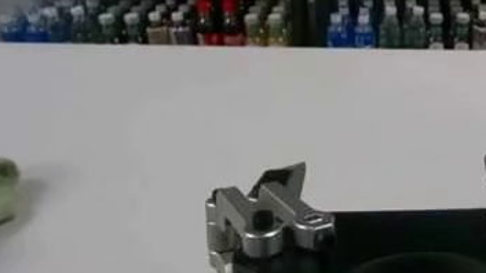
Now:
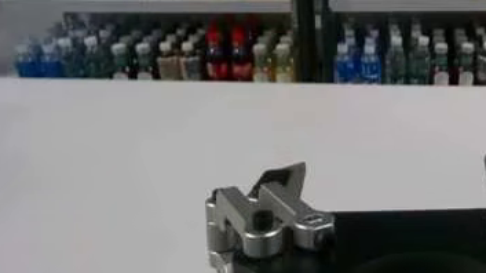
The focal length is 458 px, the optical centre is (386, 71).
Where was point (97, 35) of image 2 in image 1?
[83, 4]
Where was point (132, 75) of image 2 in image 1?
[121, 43]
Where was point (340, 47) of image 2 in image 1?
[334, 17]
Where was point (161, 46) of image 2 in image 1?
[150, 16]
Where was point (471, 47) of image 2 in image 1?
[467, 17]
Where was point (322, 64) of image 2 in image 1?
[315, 35]
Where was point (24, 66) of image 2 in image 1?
[9, 37]
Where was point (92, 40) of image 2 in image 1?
[79, 10]
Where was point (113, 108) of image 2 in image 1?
[97, 71]
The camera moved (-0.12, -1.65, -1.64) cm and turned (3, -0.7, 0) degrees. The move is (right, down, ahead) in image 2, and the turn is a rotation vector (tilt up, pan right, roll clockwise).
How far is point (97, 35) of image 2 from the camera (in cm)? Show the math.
Match in image 1: (83, 4)
Lens distortion: small
Without the rotation = (83, 4) rotated by (-3, 0.7, 0) degrees = (93, 29)
Shift in y = 29 − 35 = -6 px, too small to triangulate
Depth ≈ 143.8 cm
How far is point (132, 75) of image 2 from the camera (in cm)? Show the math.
Match in image 1: (121, 43)
Lens distortion: small
Without the rotation = (121, 43) rotated by (-3, 0.7, 0) degrees = (129, 67)
Shift in y = 67 − 75 = -8 px, too small to triangulate
Depth ≈ 141.7 cm
